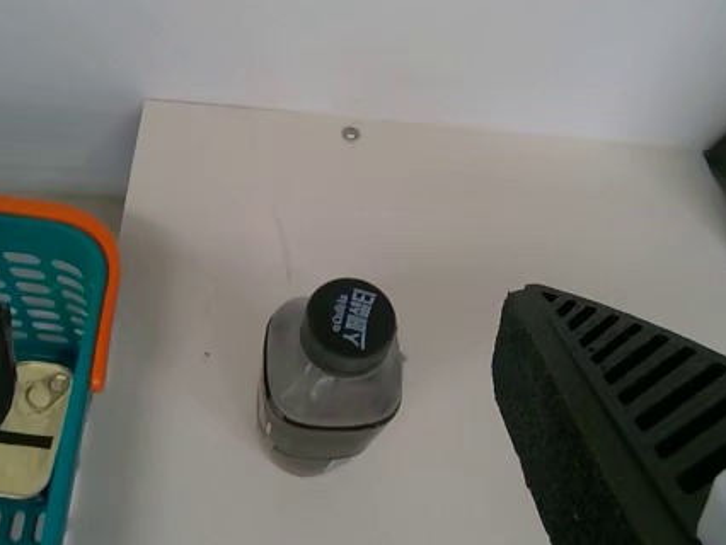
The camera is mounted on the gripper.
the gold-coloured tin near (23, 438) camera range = 18.4 in
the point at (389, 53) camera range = 19.6 in
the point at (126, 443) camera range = 15.6 in
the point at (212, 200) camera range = 19.4 in
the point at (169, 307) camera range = 17.5 in
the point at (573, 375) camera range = 3.7 in
